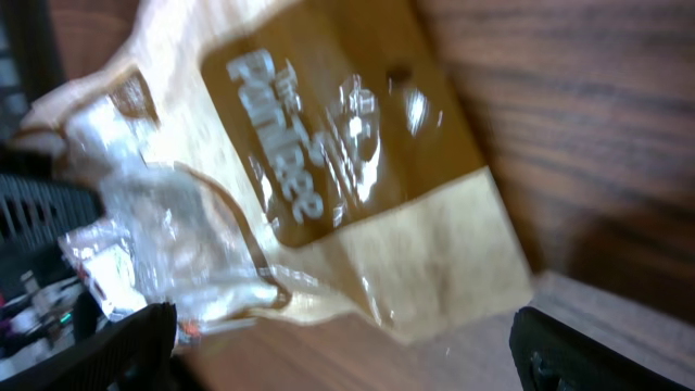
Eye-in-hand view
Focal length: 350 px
**Quick one: point (397, 162) or point (91, 153), which is farther out from the camera? Tell me briefly.**
That's point (91, 153).

**From where this photo was taken, how far away is point (550, 53)? Measure in mm. Tell me briefly.**
It's about 91 millimetres away.

**Straight-line distance, point (330, 67) to point (530, 66)? Measure in mm. Tell me briefly.**
That's roughly 56 millimetres.

**Would you say point (308, 332) is behind point (463, 278), depth-wise, from the camera's view? (Y/N)**
Y

**What's the depth to point (330, 67)? Measure in mm. Tell me briefly.**
Somewhere near 108 millimetres.

**please estimate depth for point (530, 66)
Measure in mm. Tell me briefly.**
94 millimetres or so.

